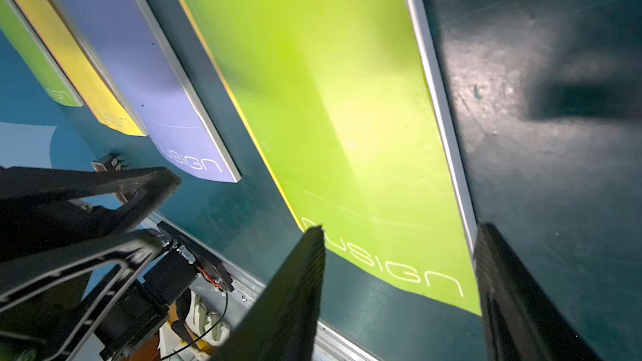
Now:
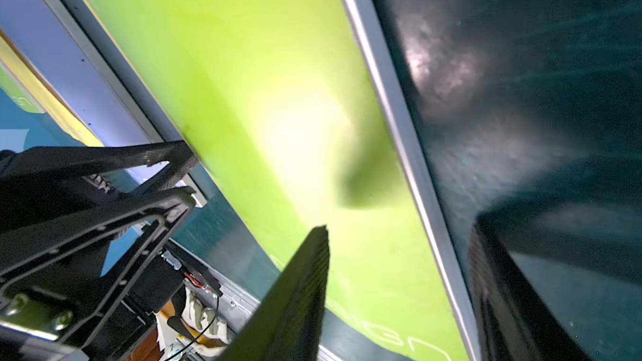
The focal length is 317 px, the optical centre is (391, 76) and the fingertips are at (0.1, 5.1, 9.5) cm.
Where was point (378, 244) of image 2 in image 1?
[405, 177]
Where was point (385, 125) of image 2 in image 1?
[421, 70]
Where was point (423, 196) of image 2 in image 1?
[445, 126]
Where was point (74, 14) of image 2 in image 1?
[152, 5]
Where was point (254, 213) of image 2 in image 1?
[296, 171]
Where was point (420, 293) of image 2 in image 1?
[438, 218]
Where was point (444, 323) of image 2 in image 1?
[457, 246]
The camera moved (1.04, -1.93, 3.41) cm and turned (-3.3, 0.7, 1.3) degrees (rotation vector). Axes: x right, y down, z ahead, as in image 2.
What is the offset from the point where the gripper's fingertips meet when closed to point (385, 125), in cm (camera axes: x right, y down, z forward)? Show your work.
In image 1: (421, 70)
Lens distortion: small
Without the rotation = (421, 70) rotated by (3.3, -0.7, -1.3) degrees = (417, 51)
Parallax in y = 51 - 125 = -74 px
Pixels from centre = 51 - 76 = -25 px
Depth = (focal length · move down - pixels from centre · move ahead) / parallax = (317 · (-1.93) - (-25) · 3.41) / (-74) = (-611.81 - (-85.25)) / (-74) = -526.56 / (-74) = 7.1 cm
Right of the camera = (x - centre x) · depth / focal length = (385 - 391) · 7.1 / 317 = -0.1 cm
Down from the camera = (y - centre y) · depth / focal length = (125 - 76) · 7.1 / 317 = 1.1 cm
From the fingertips = (right, down, depth) - fingertips = (-0.1, 1.1, 7.1) - (0.1, 5.1, 9.5) = (-0.2, -4.0, -2.4) cm
Is that point where the fingertips would close? no
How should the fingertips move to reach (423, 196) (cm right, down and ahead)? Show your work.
In image 1: (445, 126)
Lens distortion: small
Without the rotation = (445, 126) rotated by (3.3, -0.7, -1.3) degrees = (442, 106)
Parallax in y = 106 - 196 = -90 px
Pixels from centre = 106 - 76 = 30 px
Depth = (focal length · move down - pixels from centre · move ahead) / parallax = (317 · (-1.93) - 30 · 3.41) / (-90) = (-611.81 - 102.3) / (-90) = -714.11 / (-90) = 7.9 cm
Right of the camera ≈ 0.8 cm
Down from the camera ≈ 2.8 cm
From the fingertips = (right, down, depth) - fingertips = (0.8, 2.8, 7.9) - (0.1, 5.1, 9.5) = (0.7, -2.3, -1.6) cm
Is that point where the fingertips would close? no
